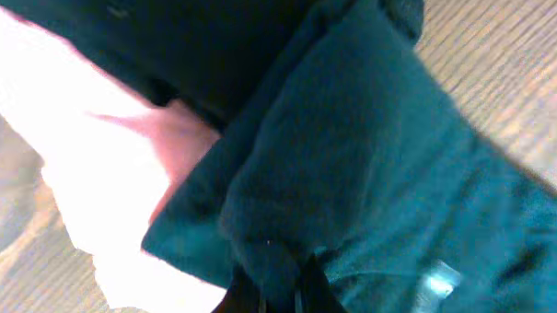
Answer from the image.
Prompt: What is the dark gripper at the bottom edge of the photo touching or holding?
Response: A dark teal cloth

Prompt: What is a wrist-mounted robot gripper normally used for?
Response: Grasping and moving objects

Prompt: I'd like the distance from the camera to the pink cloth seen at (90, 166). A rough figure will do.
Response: 134 millimetres

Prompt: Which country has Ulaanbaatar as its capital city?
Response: Mongolia

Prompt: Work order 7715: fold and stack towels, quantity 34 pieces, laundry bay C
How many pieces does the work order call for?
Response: 34 pieces

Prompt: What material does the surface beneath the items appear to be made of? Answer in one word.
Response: Wood

